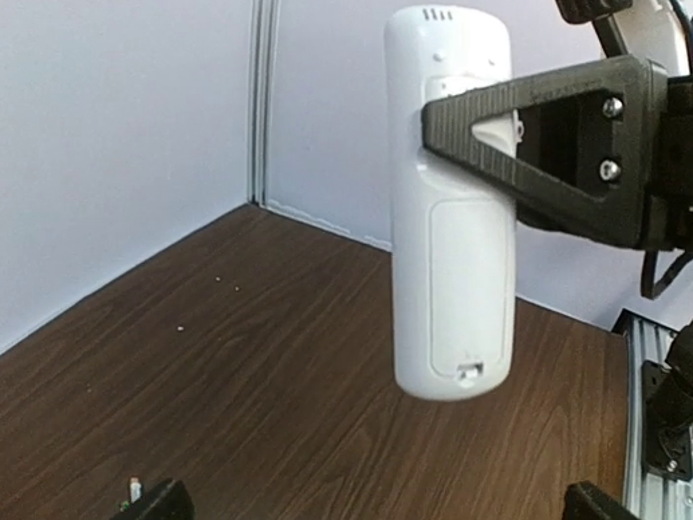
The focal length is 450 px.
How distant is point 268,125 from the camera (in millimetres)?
842

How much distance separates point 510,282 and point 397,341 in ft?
0.15

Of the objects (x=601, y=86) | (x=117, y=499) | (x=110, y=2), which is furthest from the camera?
(x=110, y=2)

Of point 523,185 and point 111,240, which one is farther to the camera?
point 111,240

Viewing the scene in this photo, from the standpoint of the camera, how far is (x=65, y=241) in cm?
52.6

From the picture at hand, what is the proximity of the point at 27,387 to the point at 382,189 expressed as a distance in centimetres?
61.7

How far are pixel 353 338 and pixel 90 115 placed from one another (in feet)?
1.48

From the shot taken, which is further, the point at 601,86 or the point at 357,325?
the point at 357,325

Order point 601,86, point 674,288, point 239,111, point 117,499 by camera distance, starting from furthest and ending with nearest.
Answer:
1. point 239,111
2. point 674,288
3. point 117,499
4. point 601,86

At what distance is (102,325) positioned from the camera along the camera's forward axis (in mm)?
516

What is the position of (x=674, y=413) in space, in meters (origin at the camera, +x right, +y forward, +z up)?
(0.379, 0.404, -0.175)

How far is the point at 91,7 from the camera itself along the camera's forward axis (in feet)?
1.49

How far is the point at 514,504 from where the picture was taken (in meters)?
0.36

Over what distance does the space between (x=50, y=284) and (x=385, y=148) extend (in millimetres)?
554

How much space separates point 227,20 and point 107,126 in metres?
0.28

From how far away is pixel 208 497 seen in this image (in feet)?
1.14

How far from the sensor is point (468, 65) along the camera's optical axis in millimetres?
131

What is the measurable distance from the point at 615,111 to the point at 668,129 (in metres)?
0.02

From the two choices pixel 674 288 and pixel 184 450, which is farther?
pixel 674 288

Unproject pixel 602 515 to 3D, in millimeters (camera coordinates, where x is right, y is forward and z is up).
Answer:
(50, 69, -50)

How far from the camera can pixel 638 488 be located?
36.3cm

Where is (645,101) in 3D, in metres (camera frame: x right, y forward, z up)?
(0.099, 0.122, 0.055)

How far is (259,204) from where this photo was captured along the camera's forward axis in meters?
0.88
